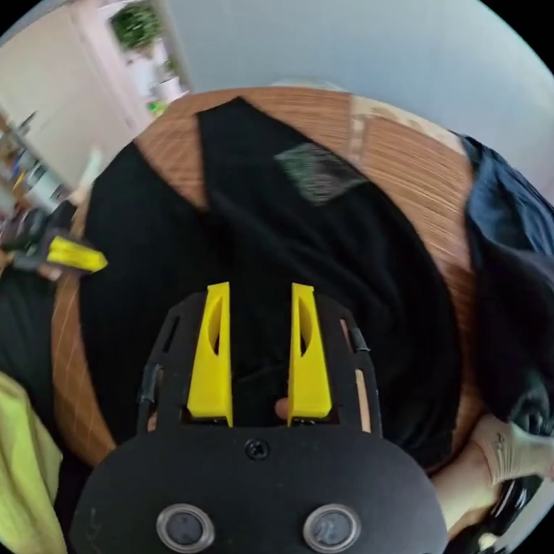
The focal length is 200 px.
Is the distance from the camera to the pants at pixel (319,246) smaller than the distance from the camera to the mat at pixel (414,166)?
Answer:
Yes
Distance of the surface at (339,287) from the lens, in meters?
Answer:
0.273 m
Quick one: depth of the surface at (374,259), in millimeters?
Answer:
293 mm
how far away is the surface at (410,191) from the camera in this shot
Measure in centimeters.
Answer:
37.5 cm
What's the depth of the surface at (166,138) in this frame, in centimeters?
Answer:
53.5 cm
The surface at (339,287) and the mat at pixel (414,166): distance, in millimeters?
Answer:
417 mm
